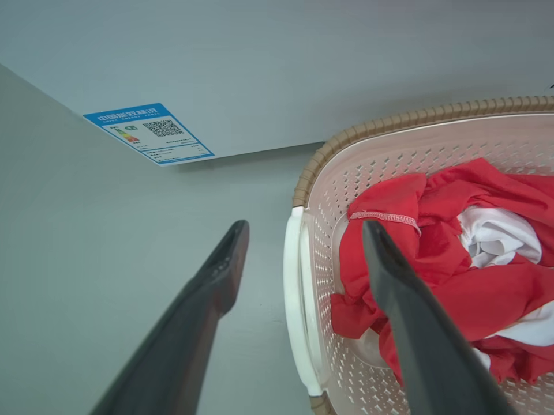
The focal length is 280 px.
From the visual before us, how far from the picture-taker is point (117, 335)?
33.2 centimetres

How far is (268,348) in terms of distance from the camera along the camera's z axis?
0.898ft

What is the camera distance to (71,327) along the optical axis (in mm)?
348

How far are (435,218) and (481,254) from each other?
5.1 cm

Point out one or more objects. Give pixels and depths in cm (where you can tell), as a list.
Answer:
- floor [50, 260]: 37.6 cm
- laundry basket [454, 109]

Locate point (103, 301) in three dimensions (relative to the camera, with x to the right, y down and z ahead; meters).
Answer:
(-0.209, 0.115, 0.350)

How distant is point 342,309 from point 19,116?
0.495 m

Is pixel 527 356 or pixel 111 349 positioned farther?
pixel 111 349

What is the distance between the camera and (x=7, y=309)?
0.370 m

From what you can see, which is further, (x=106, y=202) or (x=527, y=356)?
(x=106, y=202)

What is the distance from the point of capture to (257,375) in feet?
0.891

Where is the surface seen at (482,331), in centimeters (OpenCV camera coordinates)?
(14.4, 8.7, 17.7)

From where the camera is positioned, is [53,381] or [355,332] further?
[53,381]

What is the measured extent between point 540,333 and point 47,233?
0.539 metres

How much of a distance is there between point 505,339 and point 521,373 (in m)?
0.034

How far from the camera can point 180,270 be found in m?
0.339

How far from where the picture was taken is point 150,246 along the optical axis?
0.351m

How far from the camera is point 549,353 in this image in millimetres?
182
